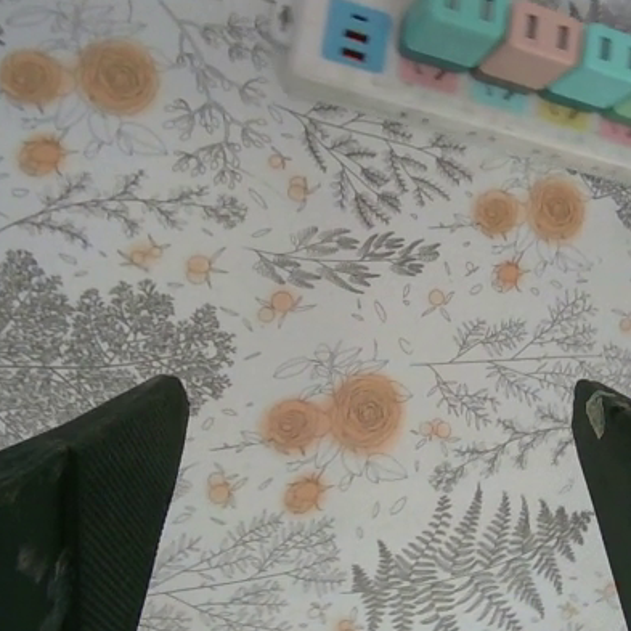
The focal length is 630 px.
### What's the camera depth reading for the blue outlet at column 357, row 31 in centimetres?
32.9 cm

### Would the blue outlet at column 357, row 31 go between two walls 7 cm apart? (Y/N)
Y

